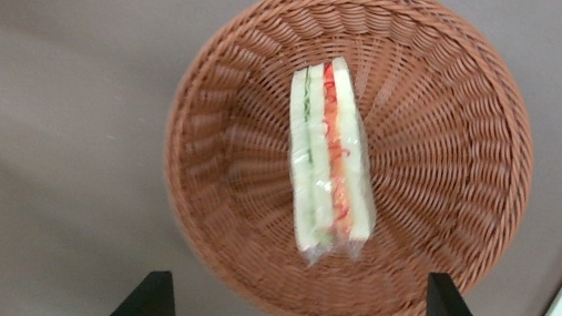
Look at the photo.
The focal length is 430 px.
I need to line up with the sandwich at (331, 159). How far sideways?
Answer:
Right: 10 mm
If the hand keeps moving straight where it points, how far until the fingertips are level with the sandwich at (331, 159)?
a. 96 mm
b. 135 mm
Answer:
b
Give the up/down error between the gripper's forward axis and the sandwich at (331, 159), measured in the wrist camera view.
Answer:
Up: 18 mm
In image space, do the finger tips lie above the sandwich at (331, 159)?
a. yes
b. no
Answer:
b
